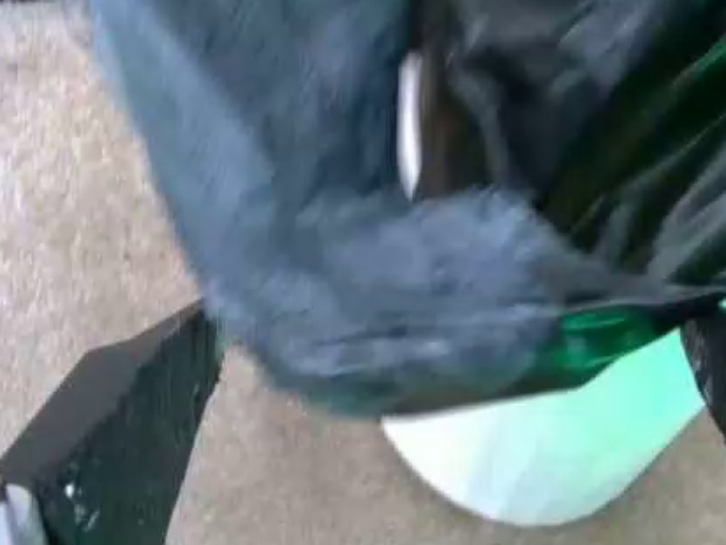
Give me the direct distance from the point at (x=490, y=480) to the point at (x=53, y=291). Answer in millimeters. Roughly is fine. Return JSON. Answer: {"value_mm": 296}
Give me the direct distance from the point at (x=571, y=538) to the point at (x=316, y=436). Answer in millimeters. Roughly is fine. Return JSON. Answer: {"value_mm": 162}
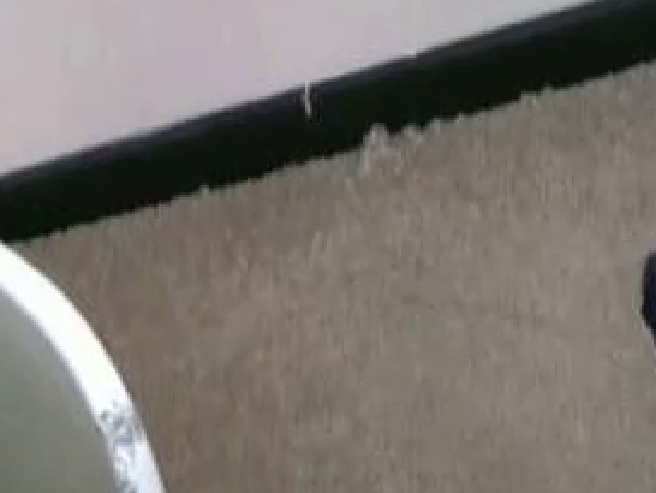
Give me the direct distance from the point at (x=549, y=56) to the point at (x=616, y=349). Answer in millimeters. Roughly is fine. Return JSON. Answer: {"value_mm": 166}
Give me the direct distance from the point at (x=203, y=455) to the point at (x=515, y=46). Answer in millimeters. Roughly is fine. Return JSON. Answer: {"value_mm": 300}
